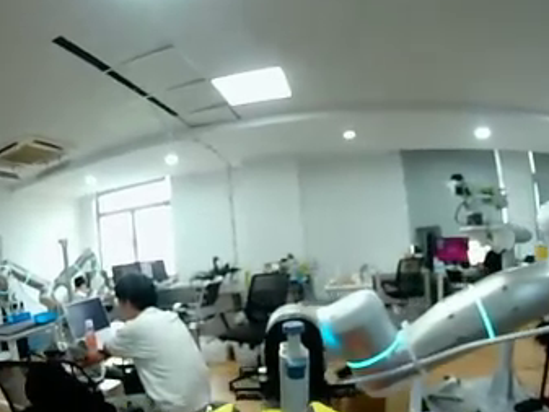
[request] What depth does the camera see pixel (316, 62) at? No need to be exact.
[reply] 2.6 meters
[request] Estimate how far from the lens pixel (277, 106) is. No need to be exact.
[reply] 3.5 meters
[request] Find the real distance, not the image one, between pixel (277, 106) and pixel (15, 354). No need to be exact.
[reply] 3.4 meters
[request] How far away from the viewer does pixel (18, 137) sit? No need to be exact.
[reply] 2.8 meters
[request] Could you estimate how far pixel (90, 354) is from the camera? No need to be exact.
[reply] 1.5 meters
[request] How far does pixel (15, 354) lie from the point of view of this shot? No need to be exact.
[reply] 2.1 meters
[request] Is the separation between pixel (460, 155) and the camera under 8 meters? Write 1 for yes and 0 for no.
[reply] 1
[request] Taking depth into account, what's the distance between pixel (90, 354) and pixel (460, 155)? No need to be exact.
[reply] 5.5 meters
